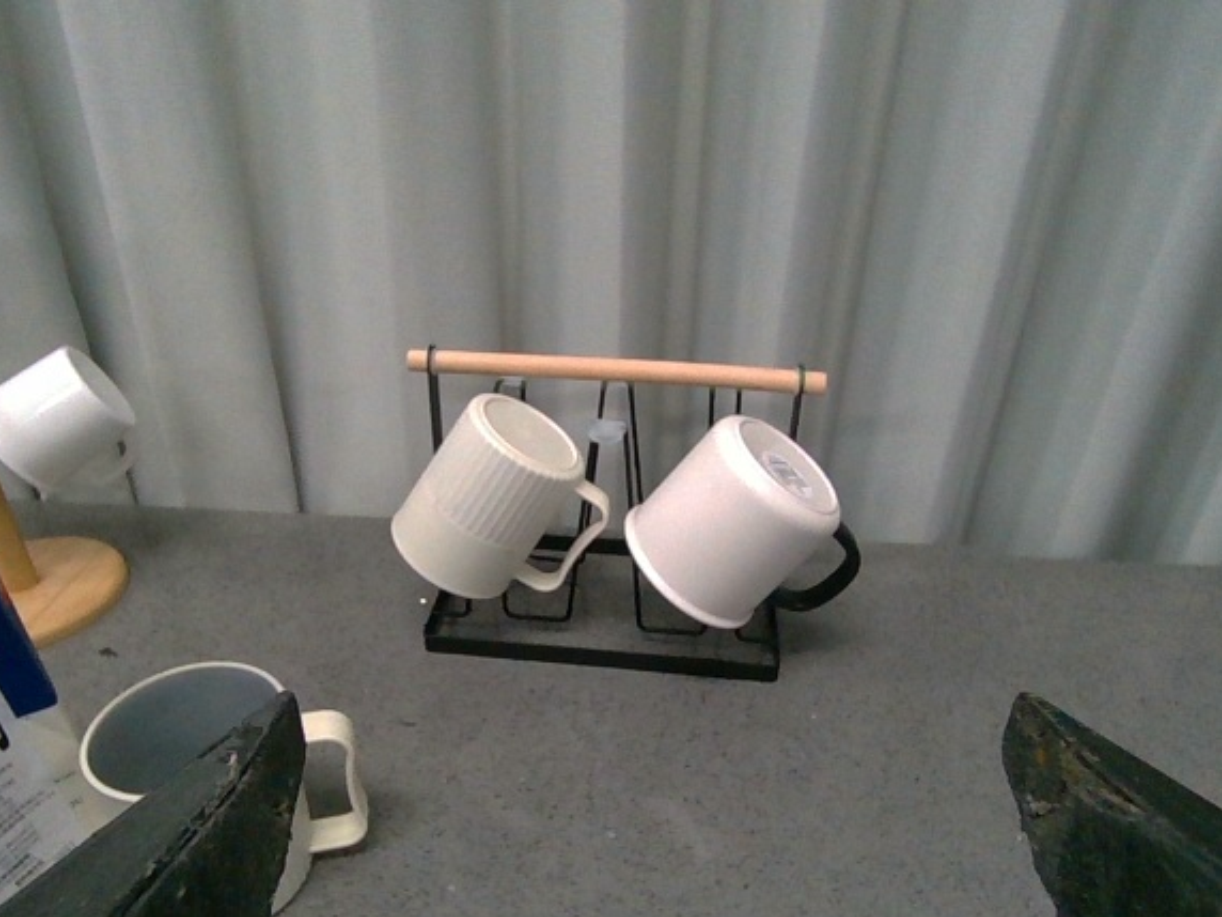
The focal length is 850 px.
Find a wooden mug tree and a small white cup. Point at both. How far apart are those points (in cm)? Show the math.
Wooden mug tree: at (65, 582), depth ≈ 60.1 cm
Small white cup: at (56, 422), depth ≈ 52.1 cm
Gap in the image plane ≈ 11.3 cm
Depth gap = 60.1 − 52.1 = 8.0 cm
Straight-line distance = √(gap in the image plane² + depth gap²) = √(11.3² + 8.0²) = 13.8 cm
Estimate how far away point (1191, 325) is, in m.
0.585
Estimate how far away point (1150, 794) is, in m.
0.078
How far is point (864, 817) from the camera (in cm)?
43.7
